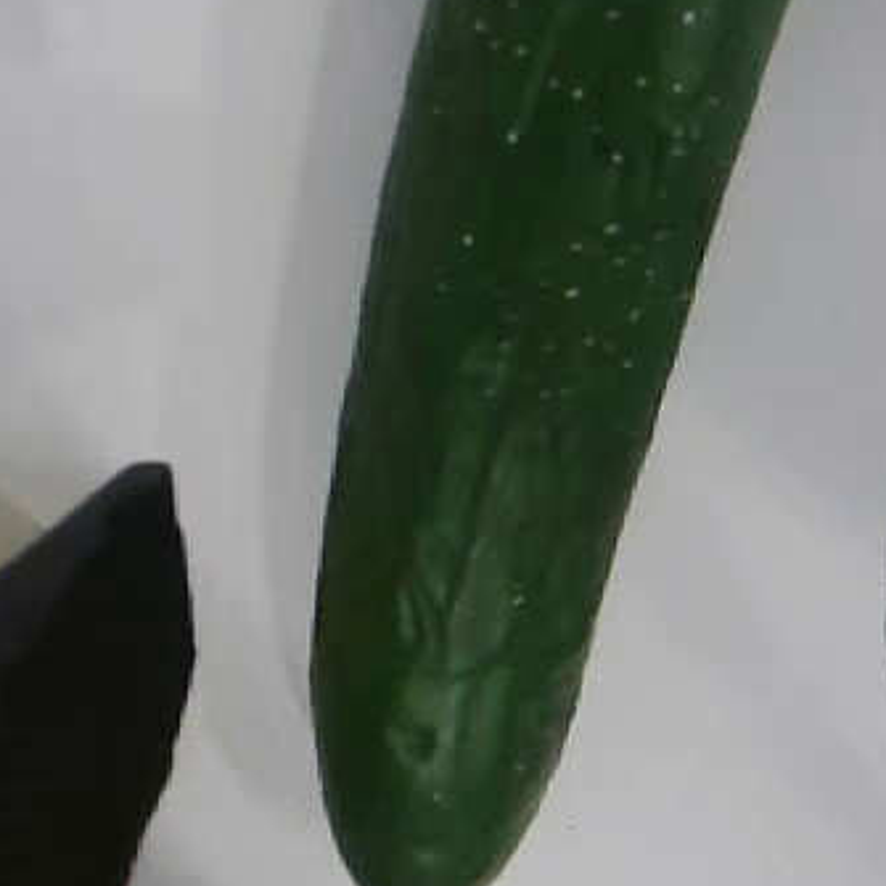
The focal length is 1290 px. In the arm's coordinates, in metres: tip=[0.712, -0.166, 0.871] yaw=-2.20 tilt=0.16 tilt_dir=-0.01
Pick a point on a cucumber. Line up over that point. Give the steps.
Cucumber: pixel (567, 329)
Where the gripper would land: (555, 396)
Error right in the picture ≈ 0.001 m
Error up in the picture ≈ 0.008 m
Picture right, in the arm's axes = (cos(yaw), sin(yaw)) = (cos(-2.20), sin(-2.20)) = (-0.589, -0.808)
Picture up, in the arm's axes = (-sin(yaw), cos(yaw)) = (0.808, -0.589)
Move = error right × picture right + error up × picture up = 0.001 × (-0.589, -0.808) + 0.008 × (0.808, -0.589) = (0.006, -0.006) m
Target = tip + move = (0.712, -0.166) + (0.006, -0.006) = (0.718, -0.172) m
Distance to move = √(0.006² + (-0.006)²) = 0.008 m
Lined up before moving (within 0.02 m)? 0.008 < 0.02, so yes
